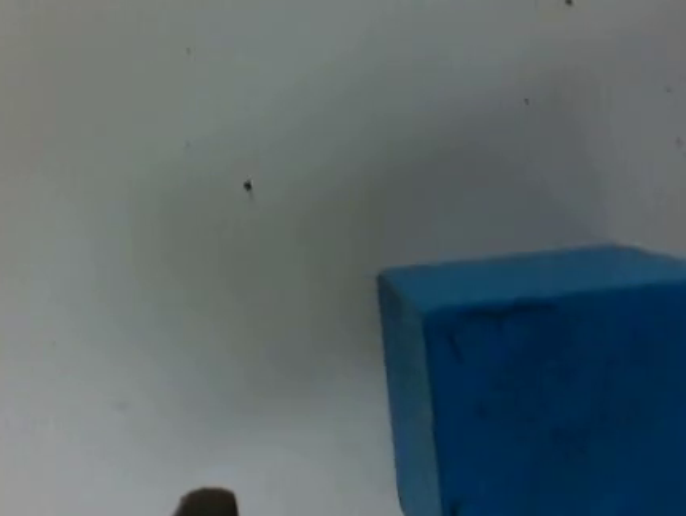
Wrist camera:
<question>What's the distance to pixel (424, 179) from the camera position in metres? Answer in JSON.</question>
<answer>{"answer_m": 0.192}</answer>
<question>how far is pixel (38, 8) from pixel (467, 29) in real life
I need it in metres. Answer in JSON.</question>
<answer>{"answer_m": 0.082}</answer>
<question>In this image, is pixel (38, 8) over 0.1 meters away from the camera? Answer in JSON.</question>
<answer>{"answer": true}</answer>
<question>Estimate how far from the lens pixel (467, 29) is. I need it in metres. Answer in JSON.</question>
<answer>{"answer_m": 0.192}</answer>
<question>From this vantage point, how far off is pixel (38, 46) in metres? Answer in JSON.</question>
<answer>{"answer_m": 0.182}</answer>
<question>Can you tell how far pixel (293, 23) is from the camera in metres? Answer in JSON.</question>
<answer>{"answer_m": 0.188}</answer>
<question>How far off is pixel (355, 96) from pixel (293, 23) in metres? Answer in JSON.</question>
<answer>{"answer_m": 0.018}</answer>
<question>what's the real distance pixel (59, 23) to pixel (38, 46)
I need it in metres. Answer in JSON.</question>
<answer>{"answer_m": 0.006}</answer>
